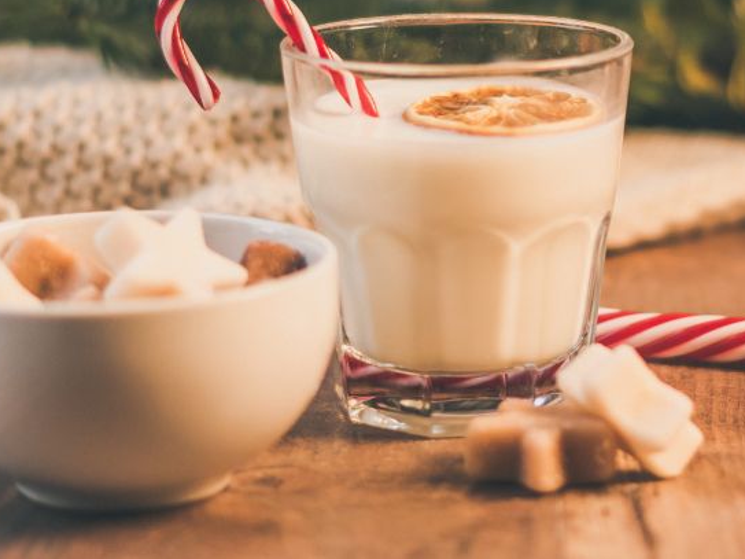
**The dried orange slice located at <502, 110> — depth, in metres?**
0.537

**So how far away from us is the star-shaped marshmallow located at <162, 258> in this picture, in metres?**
0.488

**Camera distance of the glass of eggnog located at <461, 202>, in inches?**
20.9

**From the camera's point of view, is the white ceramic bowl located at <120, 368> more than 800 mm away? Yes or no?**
No.

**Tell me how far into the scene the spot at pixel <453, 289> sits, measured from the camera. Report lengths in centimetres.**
53.9

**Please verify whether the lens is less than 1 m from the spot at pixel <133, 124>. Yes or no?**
Yes.

